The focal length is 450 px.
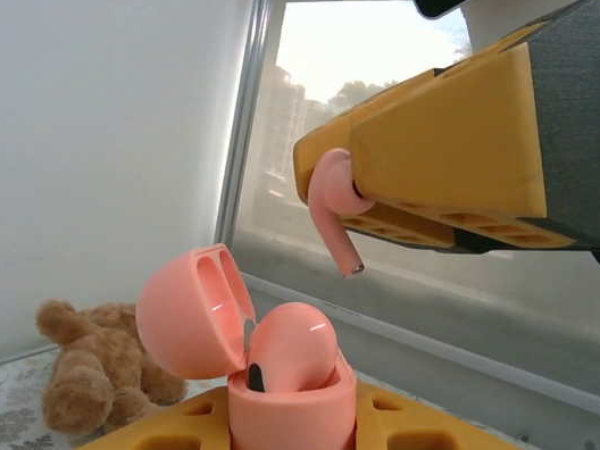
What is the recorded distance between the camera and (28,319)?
66.7 cm

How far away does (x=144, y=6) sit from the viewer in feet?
2.367

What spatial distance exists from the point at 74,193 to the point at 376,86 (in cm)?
56.3

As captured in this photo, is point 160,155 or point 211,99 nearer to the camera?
point 160,155

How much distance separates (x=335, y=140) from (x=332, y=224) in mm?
23

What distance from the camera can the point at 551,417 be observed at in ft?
2.436

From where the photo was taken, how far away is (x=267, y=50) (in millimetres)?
952

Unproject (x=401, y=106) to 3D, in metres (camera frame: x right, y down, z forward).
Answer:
(0.022, -0.025, 0.097)

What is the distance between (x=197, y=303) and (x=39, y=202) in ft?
2.250

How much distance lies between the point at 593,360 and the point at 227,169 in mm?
746

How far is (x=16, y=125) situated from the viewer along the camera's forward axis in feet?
1.949

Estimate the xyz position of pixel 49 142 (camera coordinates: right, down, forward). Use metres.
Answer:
(-0.364, -0.120, 0.638)

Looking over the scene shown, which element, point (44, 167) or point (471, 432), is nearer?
point (471, 432)

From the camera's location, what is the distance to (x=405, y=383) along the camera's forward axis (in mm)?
856

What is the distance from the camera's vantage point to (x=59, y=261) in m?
0.692

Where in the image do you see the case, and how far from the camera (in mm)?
(291, 449), 63 mm

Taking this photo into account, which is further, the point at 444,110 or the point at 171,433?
the point at 444,110

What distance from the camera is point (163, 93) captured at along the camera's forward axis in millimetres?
792
